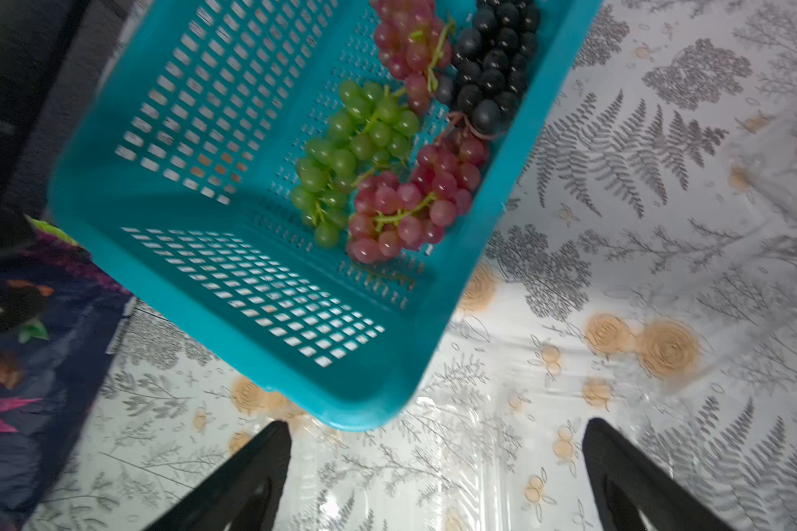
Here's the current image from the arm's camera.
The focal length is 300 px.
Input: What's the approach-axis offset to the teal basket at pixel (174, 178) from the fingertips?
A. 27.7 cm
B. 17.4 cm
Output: B
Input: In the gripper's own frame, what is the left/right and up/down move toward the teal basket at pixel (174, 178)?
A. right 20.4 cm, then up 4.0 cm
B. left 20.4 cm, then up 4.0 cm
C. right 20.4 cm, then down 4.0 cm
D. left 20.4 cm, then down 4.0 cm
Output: B
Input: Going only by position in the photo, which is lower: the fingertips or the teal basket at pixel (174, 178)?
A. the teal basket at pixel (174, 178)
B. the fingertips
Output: B
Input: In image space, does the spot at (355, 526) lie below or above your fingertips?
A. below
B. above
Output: A
